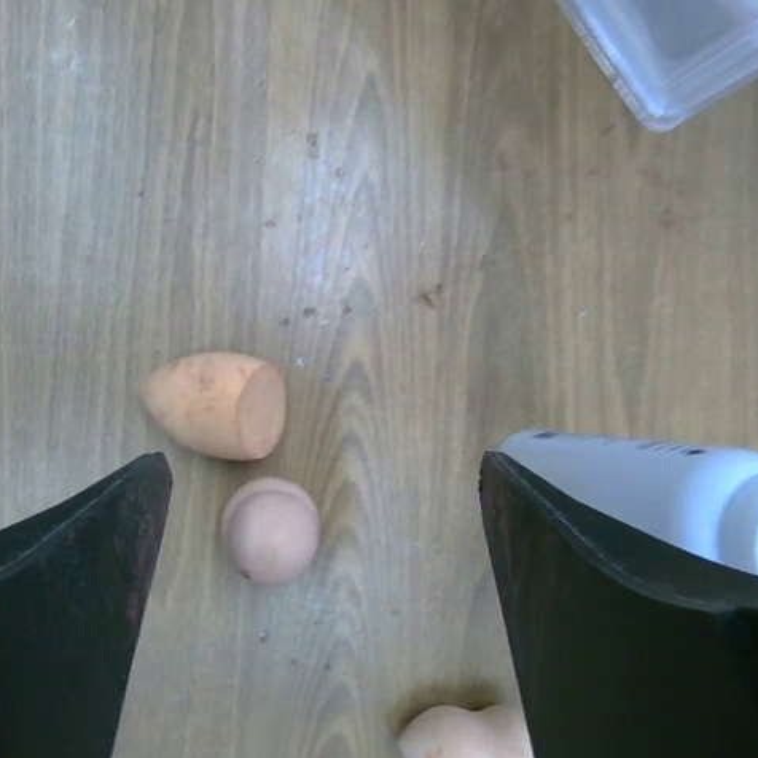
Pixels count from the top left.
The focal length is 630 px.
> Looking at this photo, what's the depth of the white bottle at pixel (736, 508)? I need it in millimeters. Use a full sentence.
Looking through the camera, the white bottle at pixel (736, 508) is about 151 mm away.
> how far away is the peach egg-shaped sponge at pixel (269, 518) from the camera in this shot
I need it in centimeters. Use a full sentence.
The estimated depth of the peach egg-shaped sponge at pixel (269, 518) from the camera is 22 cm.
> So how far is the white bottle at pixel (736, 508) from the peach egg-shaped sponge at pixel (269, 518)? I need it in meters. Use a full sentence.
Measured in 3D, the distance from the white bottle at pixel (736, 508) to the peach egg-shaped sponge at pixel (269, 518) is 0.14 m.
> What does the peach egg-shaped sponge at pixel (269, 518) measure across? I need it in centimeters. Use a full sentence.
The peach egg-shaped sponge at pixel (269, 518) measures 3 cm across.
